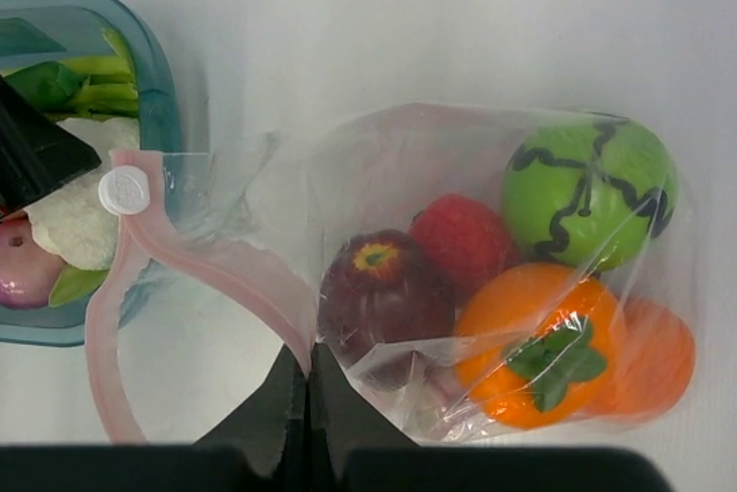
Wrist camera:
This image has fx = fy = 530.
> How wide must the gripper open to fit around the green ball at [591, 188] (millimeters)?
95
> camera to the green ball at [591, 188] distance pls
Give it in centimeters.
28.1
